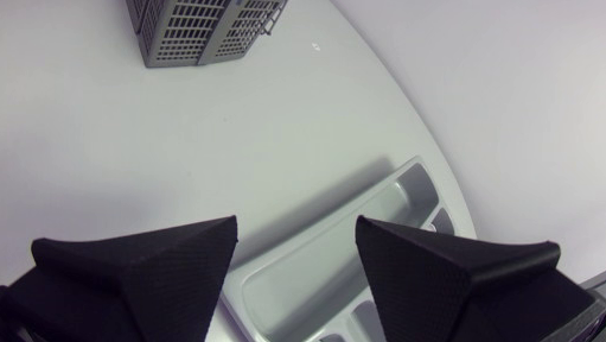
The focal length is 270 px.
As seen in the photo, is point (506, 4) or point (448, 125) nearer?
point (506, 4)

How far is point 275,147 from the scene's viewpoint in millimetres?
315

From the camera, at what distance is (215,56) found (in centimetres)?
29.7

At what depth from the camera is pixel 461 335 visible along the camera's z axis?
4.5cm

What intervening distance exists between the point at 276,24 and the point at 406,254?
482 millimetres

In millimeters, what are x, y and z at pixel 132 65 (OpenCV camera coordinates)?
(-189, -113, 238)

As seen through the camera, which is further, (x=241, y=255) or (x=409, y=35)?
(x=409, y=35)

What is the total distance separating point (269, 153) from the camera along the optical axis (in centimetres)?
30.6

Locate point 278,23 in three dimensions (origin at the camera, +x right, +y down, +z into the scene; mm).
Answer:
(-46, -275, 448)

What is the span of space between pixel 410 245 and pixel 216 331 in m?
0.194

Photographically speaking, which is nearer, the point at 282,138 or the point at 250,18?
the point at 250,18

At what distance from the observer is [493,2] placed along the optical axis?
43.6 centimetres

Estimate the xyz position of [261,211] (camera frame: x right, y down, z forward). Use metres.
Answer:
(-0.041, 0.041, 0.267)

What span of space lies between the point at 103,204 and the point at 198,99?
0.156m

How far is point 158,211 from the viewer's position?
20.5 centimetres

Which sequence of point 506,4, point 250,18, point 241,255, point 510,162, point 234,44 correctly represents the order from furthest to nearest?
1. point 510,162
2. point 506,4
3. point 234,44
4. point 250,18
5. point 241,255

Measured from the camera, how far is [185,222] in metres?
0.216

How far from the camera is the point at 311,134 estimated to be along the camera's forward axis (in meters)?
0.363

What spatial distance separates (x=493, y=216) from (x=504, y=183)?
0.106m

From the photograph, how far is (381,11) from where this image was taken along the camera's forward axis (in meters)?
0.628

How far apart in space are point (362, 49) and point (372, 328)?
0.616 meters

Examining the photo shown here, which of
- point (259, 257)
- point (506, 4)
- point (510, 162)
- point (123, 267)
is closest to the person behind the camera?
point (123, 267)

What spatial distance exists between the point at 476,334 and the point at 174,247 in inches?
2.94
